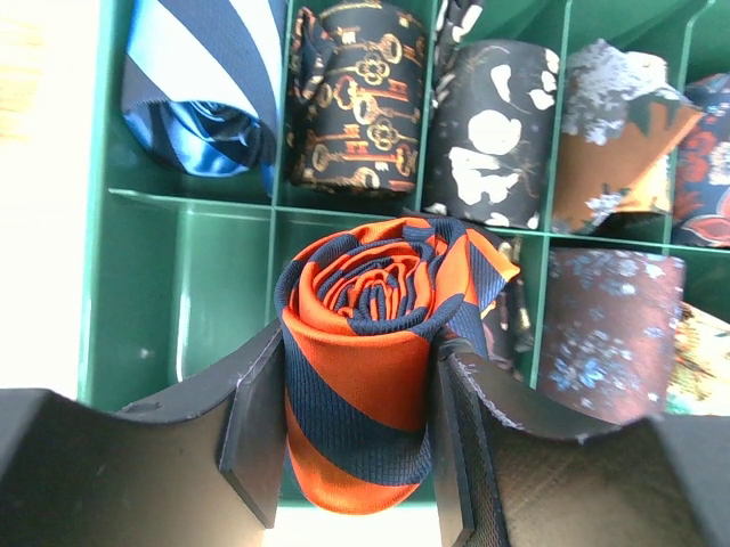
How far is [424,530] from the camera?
0.879 ft

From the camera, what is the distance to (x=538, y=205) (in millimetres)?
189

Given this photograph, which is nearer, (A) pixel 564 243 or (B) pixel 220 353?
(A) pixel 564 243

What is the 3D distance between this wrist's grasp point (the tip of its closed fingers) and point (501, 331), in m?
0.078

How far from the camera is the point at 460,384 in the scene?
3.56 inches

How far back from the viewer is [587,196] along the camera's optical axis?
177mm

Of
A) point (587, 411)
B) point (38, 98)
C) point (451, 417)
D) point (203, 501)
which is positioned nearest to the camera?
point (203, 501)

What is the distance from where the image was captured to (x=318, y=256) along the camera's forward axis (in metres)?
0.127

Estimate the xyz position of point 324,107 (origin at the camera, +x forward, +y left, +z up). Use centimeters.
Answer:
(17.2, 1.6, 6.4)

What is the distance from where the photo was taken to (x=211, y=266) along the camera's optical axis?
0.240 metres

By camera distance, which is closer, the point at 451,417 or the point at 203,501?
the point at 203,501

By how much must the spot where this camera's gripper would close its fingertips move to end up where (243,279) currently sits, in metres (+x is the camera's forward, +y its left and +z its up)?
(0.092, 0.064, 0.014)

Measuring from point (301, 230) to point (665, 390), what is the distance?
0.180m

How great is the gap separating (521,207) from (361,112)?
0.075 meters

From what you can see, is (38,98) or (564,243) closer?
(564,243)

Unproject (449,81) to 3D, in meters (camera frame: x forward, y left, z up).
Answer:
(0.177, -0.033, 0.077)

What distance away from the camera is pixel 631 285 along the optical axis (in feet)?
0.569

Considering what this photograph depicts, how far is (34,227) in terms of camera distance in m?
0.230

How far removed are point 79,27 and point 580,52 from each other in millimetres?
243

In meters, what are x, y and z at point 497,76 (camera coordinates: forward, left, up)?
(0.168, -0.050, 0.074)

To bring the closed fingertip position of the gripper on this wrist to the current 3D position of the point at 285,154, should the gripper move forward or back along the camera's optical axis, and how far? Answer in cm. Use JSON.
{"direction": "forward", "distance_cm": 3.5}

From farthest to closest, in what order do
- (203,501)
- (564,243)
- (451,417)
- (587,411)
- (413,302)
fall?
(564,243), (587,411), (413,302), (451,417), (203,501)

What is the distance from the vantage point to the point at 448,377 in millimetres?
100

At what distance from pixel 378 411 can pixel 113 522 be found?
71 mm

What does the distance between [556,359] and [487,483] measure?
13.7 cm

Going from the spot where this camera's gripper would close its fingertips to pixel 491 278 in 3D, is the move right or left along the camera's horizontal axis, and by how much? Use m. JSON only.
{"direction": "right", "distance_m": 0.039}

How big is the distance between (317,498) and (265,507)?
0.094ft
